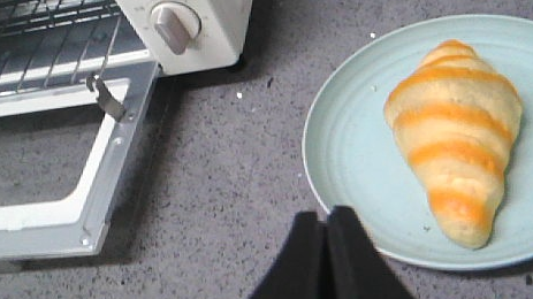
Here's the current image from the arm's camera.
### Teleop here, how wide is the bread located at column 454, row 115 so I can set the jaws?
7.4cm.

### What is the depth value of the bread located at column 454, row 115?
32.7cm.

